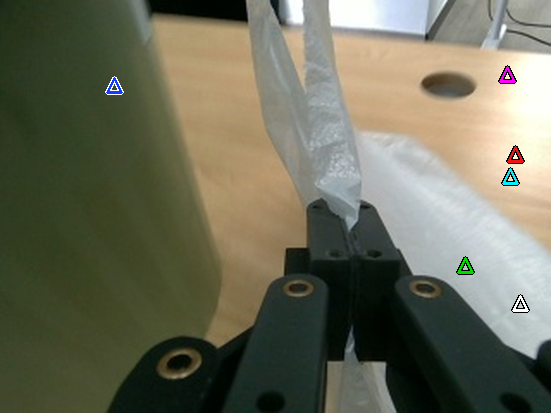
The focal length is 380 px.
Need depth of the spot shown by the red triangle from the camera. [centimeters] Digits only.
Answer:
26.3
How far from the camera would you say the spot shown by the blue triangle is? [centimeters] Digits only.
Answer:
12.2
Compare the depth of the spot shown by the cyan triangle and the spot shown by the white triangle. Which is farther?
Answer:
spot shown by the cyan triangle
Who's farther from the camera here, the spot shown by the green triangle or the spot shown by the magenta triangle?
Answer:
spot shown by the magenta triangle
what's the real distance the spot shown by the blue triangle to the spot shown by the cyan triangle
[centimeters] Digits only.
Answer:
25.1
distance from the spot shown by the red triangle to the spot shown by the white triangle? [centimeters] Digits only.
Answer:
12.7
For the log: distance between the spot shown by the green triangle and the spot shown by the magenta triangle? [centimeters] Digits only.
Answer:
23.0
